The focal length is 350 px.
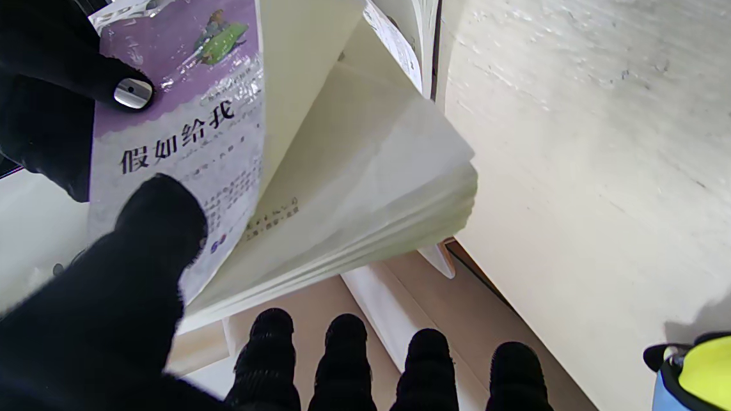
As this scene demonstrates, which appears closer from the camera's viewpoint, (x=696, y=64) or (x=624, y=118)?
(x=696, y=64)

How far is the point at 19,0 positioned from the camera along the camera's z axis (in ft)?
0.49

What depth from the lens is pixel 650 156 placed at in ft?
0.65

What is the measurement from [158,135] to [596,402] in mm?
450

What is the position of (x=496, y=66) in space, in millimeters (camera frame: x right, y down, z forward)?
(103, -110, 280)

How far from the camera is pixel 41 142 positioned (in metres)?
0.18

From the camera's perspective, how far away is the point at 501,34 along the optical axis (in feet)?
0.85

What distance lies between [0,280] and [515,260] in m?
0.89

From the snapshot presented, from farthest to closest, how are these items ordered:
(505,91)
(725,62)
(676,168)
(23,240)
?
(23,240)
(505,91)
(676,168)
(725,62)

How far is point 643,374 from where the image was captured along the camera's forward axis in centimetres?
28.1

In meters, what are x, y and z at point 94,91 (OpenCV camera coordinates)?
(-0.130, -0.055, 0.161)

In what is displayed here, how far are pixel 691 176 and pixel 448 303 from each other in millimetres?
367

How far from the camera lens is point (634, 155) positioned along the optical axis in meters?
0.21

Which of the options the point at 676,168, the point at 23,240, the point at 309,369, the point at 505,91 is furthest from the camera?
the point at 23,240

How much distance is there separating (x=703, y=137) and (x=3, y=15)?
32.5 centimetres

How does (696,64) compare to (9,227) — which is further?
(9,227)

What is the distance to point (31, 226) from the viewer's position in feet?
2.28

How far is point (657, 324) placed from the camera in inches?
9.74

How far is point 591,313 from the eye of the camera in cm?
30.7

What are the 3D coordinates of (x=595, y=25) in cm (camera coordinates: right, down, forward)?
(12.6, -9.9, 19.4)

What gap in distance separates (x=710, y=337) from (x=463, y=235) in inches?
10.74

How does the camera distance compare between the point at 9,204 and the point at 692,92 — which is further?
the point at 9,204

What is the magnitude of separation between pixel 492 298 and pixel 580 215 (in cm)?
27.1
